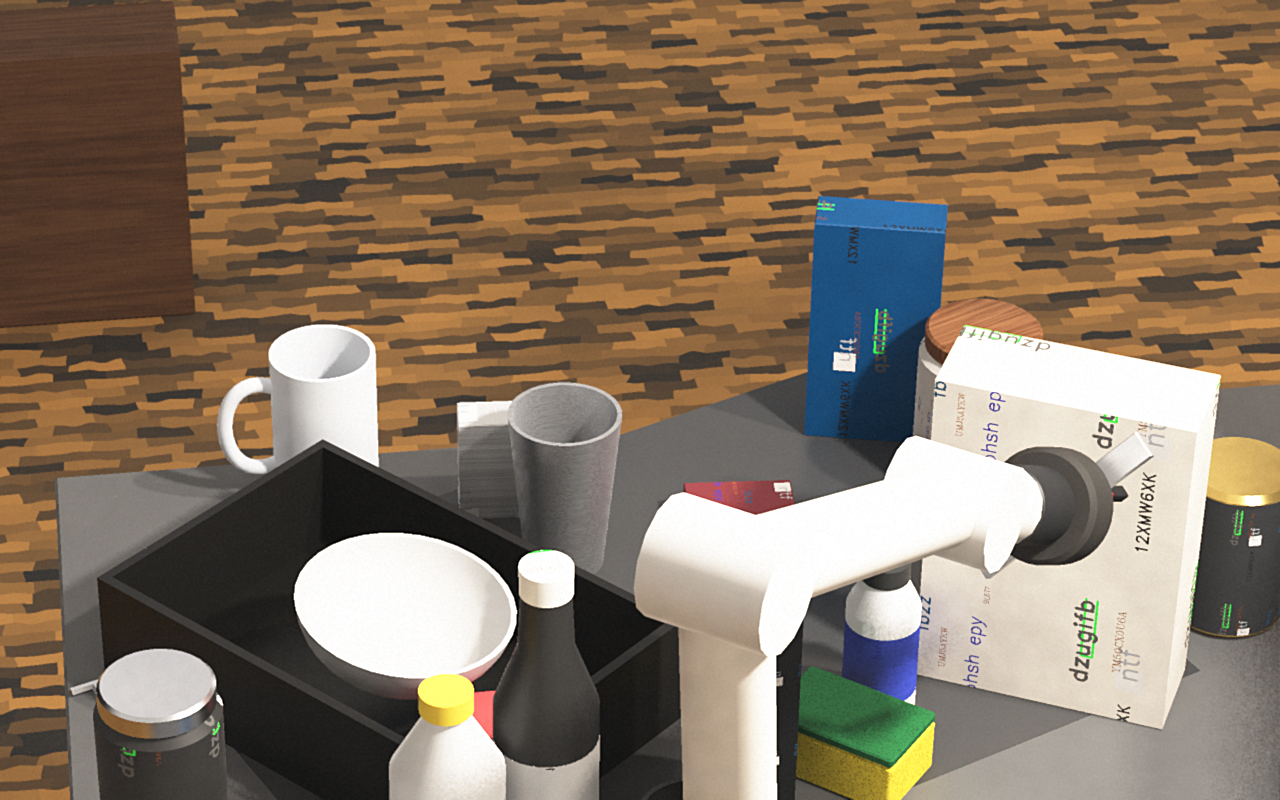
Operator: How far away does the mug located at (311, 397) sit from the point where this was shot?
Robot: 239 centimeters
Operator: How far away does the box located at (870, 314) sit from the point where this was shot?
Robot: 247 centimeters
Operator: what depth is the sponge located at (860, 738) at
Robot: 219 centimeters
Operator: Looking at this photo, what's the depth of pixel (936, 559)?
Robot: 225 centimeters
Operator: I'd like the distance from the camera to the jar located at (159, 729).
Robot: 202 centimeters
